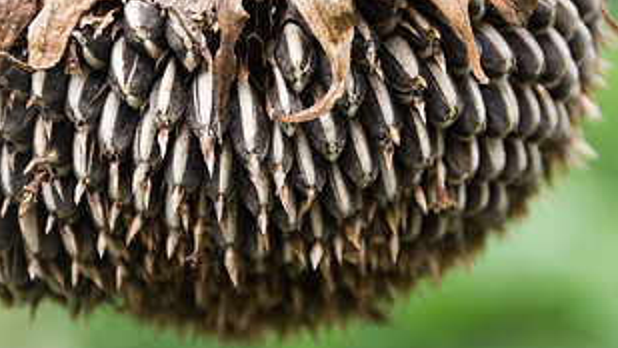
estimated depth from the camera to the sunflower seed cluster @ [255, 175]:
234 millimeters
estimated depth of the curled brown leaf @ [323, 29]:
223 millimeters
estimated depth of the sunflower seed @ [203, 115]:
230 millimeters
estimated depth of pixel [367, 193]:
249 millimeters
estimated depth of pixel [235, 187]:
241 millimeters
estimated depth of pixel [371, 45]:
232 millimeters
